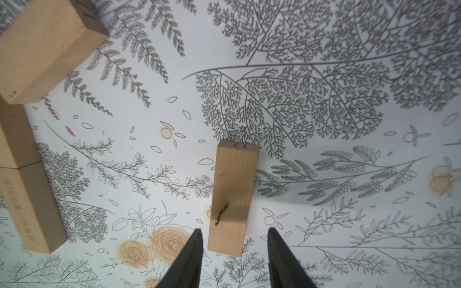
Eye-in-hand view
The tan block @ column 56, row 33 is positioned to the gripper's left.
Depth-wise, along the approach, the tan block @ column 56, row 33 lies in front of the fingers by 0.038m.
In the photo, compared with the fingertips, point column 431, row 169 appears higher.
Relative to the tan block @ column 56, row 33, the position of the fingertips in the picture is lower.
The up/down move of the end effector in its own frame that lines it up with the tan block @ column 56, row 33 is 0.099m up.
